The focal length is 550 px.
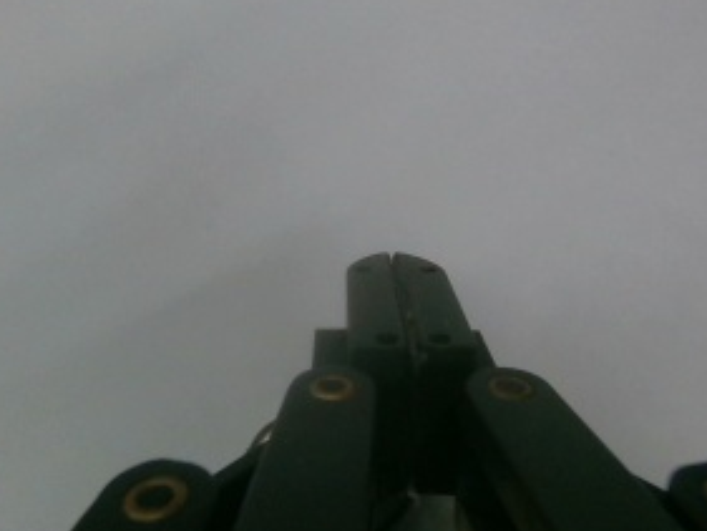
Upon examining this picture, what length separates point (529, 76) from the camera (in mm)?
163

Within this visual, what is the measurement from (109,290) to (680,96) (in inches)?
6.70

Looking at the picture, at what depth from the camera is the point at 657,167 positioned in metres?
0.16

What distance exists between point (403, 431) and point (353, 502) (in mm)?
27

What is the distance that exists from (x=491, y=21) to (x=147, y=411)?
0.15 m

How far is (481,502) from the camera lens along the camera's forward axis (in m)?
0.07

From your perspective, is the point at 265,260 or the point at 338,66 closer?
the point at 265,260

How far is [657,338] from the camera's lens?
0.14 meters

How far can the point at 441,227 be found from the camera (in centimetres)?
14.4

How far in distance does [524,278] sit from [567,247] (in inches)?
0.60

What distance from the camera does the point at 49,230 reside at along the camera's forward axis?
0.13 meters

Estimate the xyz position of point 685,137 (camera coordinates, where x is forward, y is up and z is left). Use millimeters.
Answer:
(160, 37, -96)

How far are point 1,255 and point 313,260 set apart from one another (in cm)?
7.7

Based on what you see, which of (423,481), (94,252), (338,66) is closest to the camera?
(423,481)

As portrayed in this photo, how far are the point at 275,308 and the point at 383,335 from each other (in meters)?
0.06

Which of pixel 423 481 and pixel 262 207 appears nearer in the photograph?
pixel 423 481

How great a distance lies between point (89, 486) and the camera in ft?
0.38

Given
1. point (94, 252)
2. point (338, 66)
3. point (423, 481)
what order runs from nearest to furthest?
point (423, 481) → point (94, 252) → point (338, 66)

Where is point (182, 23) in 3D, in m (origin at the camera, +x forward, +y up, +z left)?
(0.159, 0.071, 0.050)

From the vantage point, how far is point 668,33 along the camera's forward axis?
17.3cm

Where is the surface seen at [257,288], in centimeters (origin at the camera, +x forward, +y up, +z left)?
(13.4, -0.6, 2.4)

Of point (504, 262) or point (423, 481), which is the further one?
point (504, 262)

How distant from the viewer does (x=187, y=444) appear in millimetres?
121
